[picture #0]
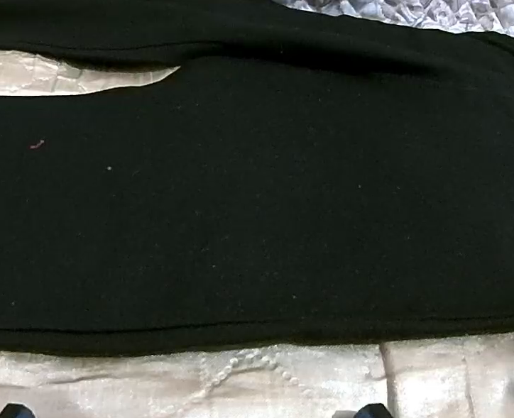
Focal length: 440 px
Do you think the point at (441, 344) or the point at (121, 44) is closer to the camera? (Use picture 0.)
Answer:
point at (441, 344)
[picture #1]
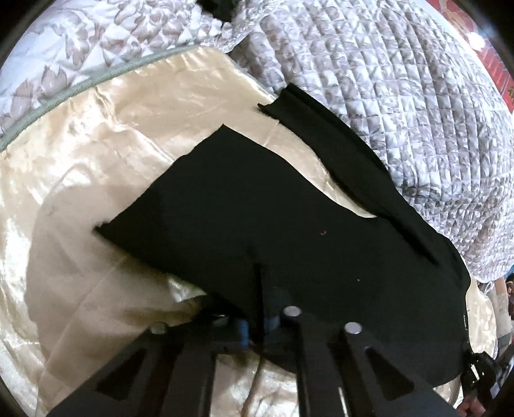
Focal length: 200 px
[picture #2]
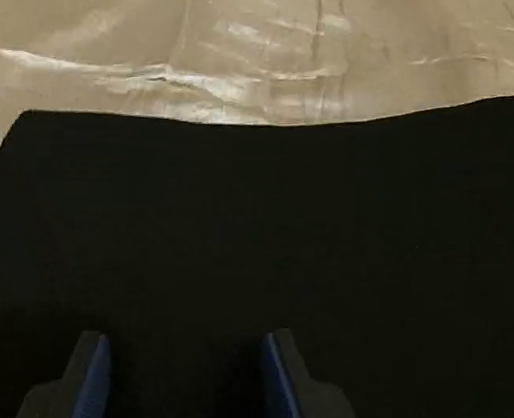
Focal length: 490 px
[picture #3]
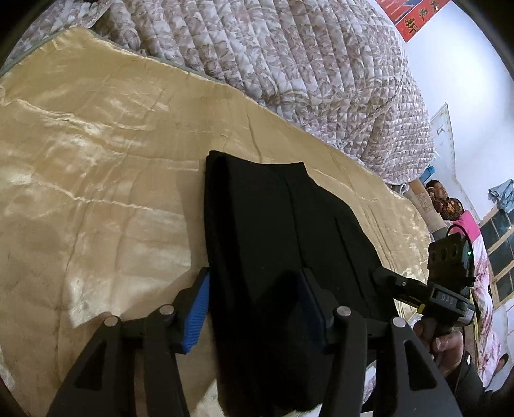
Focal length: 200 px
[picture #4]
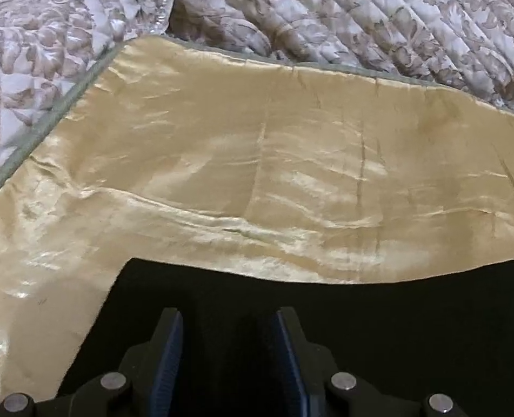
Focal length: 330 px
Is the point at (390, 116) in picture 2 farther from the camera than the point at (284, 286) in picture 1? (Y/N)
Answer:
Y.
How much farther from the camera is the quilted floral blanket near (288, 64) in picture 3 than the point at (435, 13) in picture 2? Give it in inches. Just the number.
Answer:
2.2
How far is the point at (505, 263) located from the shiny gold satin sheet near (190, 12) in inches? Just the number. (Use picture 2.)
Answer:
8.2
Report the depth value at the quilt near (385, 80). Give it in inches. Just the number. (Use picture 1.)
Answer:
9.2
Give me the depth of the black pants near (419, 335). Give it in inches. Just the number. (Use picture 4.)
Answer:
5.5
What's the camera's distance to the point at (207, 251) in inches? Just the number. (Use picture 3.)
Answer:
4.9
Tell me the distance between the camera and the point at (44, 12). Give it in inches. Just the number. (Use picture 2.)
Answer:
9.9
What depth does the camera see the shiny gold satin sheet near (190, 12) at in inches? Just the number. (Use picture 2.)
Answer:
10.2
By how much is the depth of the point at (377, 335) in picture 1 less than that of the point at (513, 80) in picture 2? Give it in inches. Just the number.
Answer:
4.2
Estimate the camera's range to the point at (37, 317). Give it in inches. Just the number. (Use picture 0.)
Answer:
4.6
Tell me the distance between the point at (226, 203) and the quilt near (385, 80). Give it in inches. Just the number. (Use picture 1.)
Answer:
14.9
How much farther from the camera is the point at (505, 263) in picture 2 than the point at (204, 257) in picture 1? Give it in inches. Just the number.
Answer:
1.7
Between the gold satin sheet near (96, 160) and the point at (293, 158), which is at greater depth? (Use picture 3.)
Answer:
point at (293, 158)
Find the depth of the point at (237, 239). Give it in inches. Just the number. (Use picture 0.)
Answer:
5.9
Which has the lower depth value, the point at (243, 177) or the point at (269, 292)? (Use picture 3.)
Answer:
point at (269, 292)
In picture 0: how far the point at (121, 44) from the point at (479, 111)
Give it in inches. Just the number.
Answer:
9.2
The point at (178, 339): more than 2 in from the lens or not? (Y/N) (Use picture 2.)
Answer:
Y.
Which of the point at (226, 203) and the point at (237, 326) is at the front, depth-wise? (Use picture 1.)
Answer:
point at (237, 326)
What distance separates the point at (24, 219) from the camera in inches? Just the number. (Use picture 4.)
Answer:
7.2
